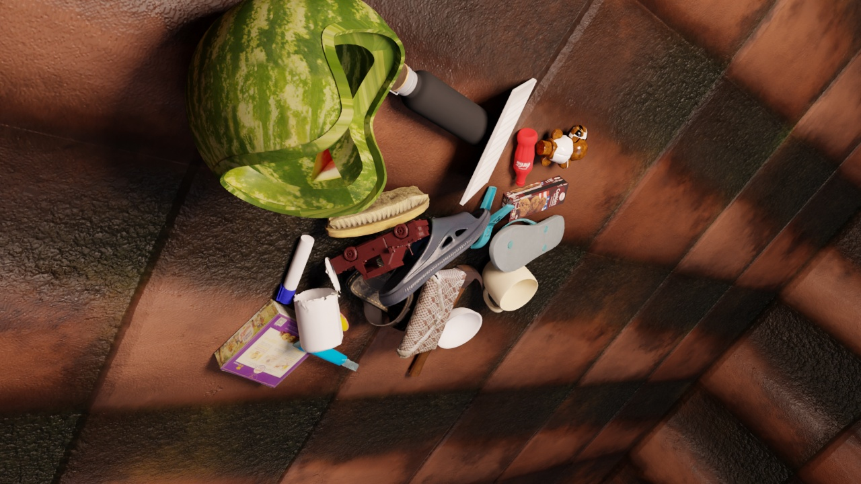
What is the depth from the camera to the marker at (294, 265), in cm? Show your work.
Edges: (309, 235), (281, 304)
Actual span parallel to the image plane ≈ 12.5 cm
Span in the image = √((309 − 281)² + (304 − 235)²) = 74 px
Focal length ≈ 620 px
Depth = focal length × actual span ÷ span in the image = 620 × 12.5 ÷ 74 = 104.7 cm
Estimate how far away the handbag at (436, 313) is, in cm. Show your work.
Edges: (446, 269), (409, 357)
Actual span parallel to the image plane ≈ 18.9 cm
Span in the image = √((446 − 409)² + (357 − 269)²) = 95 px
Depth = focal length × actual span ÷ span in the image = 620 × 18.9 ÷ 95 = 123.3 cm
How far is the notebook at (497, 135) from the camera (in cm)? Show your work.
Edges: (526, 81), (470, 199)
Actual span parallel to the image plane ≈ 22.3 cm
Span in the image = √((526 − 470)² + (199 − 81)²) = 131 px
Depth = focal length × actual span ÷ span in the image = 620 × 22.3 ÷ 131 = 105.5 cm
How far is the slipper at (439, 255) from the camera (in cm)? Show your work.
Edges: (379, 299), (488, 210)
Actual span parallel to the image plane ≈ 25.6 cm
Span in the image = √((488 − 379)² + (299 − 210)²) = 141 px
Depth = focal length × actual span ÷ span in the image = 620 × 25.6 ÷ 141 = 112.6 cm
